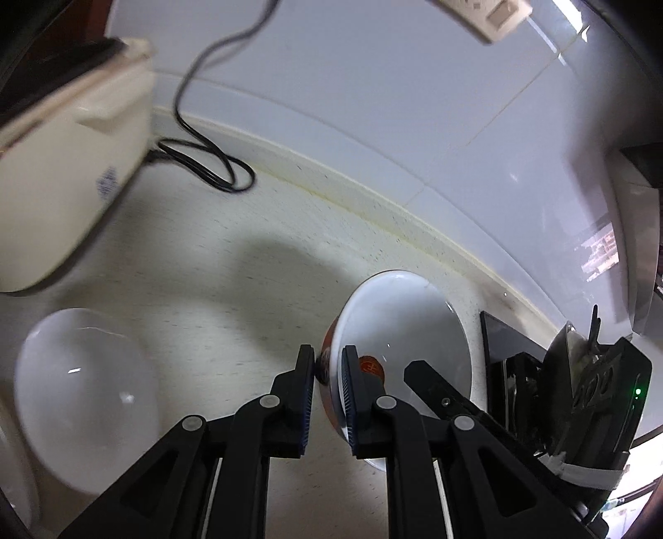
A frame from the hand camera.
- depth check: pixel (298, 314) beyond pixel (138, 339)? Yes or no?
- yes
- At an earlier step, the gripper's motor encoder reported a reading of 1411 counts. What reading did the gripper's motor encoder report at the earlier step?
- The motor encoder reported a reading of 1411 counts.
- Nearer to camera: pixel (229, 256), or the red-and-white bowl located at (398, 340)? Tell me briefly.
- Should be the red-and-white bowl located at (398, 340).
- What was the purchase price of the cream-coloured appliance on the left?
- The price of the appliance cannot be determined from the photo.
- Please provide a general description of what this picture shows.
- A black two-fingered gripper is positioned at a white bowl with reddish markings on a pale counter, with other white dishes, a cream-coloured appliance, a black cable and a tiled wall nearby.
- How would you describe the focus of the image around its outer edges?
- Somewhat soft and blurred
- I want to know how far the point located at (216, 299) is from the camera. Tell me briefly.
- 22.3 centimetres from the camera.
